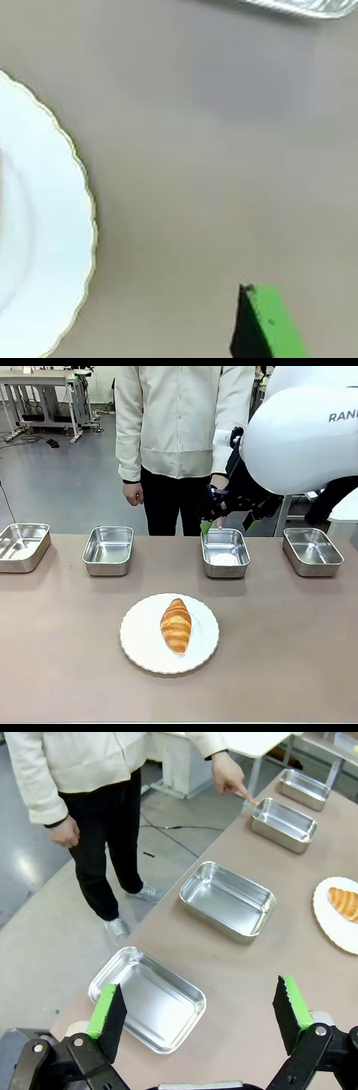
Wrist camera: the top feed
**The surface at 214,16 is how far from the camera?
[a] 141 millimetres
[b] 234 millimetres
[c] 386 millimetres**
c

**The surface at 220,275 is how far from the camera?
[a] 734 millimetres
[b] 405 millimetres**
b

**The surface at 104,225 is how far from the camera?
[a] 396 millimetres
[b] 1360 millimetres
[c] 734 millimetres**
a

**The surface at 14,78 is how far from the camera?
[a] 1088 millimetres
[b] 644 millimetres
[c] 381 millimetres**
c

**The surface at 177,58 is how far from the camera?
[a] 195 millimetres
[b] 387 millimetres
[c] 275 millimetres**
b

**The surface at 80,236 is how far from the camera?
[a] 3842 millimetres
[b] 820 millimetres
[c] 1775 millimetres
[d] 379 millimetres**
d

